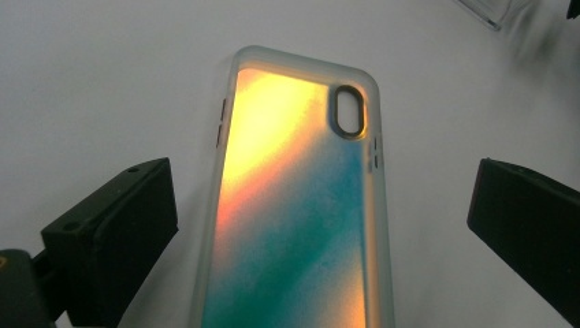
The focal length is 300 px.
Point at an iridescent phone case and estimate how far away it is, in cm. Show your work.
Pixel: (297, 205)
Endpoints: (211, 186), (385, 186)
Size in the image = 385 - 211 = 174 px
Real size: about 8.1 cm
Distance from the camera = focal length * real size / size in the image = 300 * 8.1 / 174 = 14.0 cm
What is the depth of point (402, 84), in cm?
17.4
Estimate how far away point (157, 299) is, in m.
0.10
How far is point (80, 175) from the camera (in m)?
0.11
